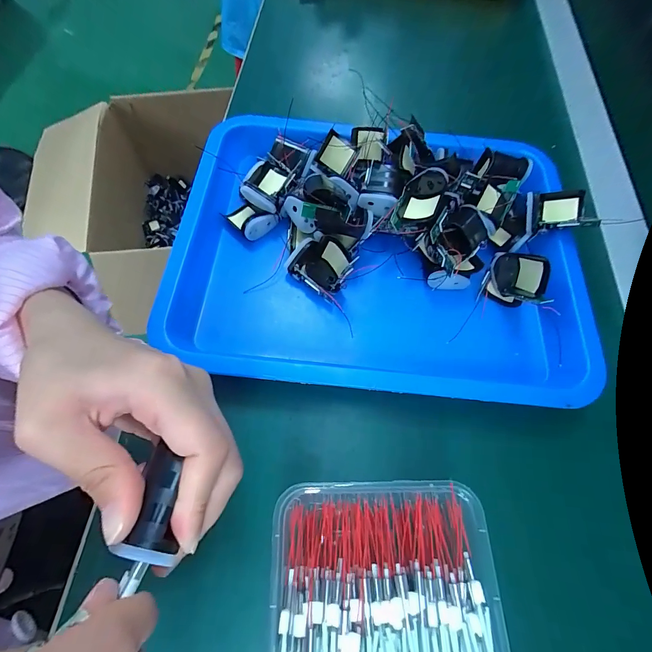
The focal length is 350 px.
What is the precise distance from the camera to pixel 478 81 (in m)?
0.671

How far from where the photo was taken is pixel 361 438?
256mm

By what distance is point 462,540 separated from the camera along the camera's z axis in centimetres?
18.5

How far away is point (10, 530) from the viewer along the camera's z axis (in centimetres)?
25.9

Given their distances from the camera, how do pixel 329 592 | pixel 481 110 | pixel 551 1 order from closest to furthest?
pixel 329 592 → pixel 551 1 → pixel 481 110

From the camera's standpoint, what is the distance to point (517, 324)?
293mm

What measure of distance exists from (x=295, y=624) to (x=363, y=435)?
11.7 cm

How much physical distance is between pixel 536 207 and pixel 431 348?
0.522ft

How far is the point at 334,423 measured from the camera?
0.259 m

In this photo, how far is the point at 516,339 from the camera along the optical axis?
0.940ft

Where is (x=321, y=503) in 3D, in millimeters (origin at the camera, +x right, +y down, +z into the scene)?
(-2, 101, 198)

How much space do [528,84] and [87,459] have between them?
898mm

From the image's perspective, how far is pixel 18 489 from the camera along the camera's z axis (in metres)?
0.213

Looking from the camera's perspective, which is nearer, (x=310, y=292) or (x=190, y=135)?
(x=310, y=292)

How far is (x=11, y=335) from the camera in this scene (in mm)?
193

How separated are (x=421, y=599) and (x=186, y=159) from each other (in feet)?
3.831

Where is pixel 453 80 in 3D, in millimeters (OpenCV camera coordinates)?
(249, -477, 675)

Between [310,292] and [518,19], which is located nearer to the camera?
[310,292]

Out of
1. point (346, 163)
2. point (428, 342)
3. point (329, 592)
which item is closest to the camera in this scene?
point (329, 592)

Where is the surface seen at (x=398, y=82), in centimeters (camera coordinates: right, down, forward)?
(14.1, -47.8, 68.1)

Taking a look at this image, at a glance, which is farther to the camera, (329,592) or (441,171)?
(441,171)

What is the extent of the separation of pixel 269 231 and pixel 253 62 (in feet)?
1.762

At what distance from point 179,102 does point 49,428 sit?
1.035 m
